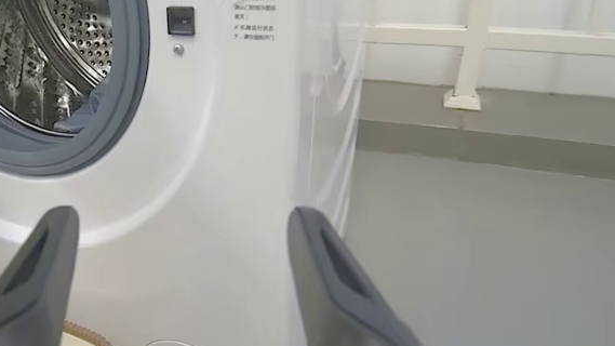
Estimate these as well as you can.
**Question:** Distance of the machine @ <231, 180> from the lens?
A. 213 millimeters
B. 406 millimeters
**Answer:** B

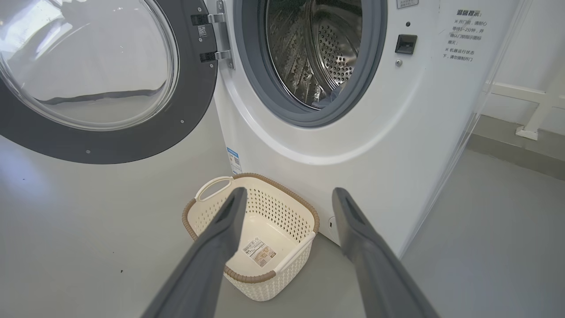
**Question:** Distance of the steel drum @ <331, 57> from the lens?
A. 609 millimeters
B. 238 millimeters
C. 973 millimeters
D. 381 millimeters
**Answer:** A

